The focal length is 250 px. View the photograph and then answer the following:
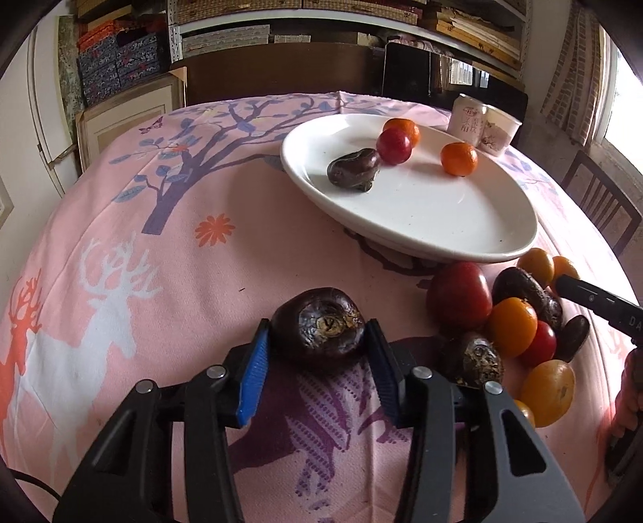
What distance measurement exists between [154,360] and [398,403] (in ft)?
0.413

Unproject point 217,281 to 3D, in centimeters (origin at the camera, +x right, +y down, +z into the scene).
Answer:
(-6.4, 1.0, 14.6)

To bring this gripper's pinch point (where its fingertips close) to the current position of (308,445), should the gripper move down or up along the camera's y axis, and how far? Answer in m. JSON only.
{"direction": "down", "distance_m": 0.048}

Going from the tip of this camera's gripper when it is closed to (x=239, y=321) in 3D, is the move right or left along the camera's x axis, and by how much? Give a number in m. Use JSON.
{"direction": "left", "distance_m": 0.044}

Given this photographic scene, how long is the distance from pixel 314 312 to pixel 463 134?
1.357ft

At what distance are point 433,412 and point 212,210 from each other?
199mm

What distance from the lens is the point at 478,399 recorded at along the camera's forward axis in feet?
0.205

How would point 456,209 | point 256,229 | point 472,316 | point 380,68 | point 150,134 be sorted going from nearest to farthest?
point 472,316
point 256,229
point 456,209
point 150,134
point 380,68

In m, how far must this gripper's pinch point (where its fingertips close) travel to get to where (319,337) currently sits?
0.026

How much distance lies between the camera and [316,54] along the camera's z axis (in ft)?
2.533

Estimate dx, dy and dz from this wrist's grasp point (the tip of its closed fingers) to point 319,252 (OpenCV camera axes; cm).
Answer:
(0.1, -4.3, 3.4)

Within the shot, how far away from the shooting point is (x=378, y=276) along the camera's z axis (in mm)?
155

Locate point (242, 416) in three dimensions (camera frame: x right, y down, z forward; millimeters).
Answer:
(-24, 47, 63)

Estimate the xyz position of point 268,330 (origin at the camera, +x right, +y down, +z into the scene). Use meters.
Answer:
(-0.024, 0.031, 0.113)

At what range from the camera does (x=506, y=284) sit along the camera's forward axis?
0.123 metres

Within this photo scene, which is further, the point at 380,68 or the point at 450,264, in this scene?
the point at 380,68

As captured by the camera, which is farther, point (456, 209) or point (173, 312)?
point (456, 209)

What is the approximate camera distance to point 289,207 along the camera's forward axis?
0.193 m

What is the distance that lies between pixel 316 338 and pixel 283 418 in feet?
0.142

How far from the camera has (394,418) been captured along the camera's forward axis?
0.222 feet

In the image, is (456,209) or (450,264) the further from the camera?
(456,209)

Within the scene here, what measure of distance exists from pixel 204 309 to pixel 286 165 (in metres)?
0.114

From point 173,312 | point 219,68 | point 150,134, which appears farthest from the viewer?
point 219,68

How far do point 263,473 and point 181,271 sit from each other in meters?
0.132

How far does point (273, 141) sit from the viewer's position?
0.910 feet

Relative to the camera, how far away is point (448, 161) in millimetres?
228

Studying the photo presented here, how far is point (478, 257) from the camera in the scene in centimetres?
12.1
